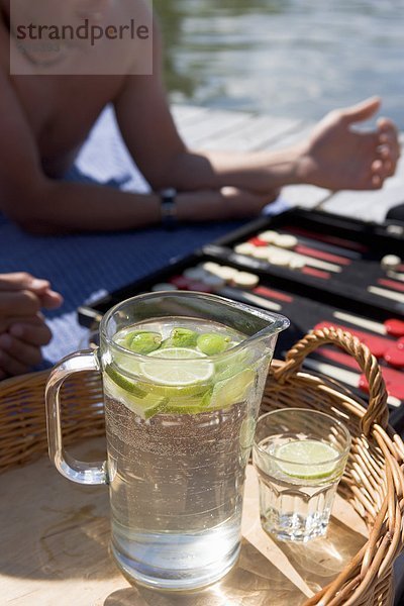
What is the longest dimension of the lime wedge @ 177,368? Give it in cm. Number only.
5.5
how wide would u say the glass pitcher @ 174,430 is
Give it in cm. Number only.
16.0
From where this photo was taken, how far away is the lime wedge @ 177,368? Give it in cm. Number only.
86.0
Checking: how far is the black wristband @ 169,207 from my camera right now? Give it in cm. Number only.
154.7
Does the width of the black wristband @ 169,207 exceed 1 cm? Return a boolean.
true
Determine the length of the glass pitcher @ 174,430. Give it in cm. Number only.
23.2
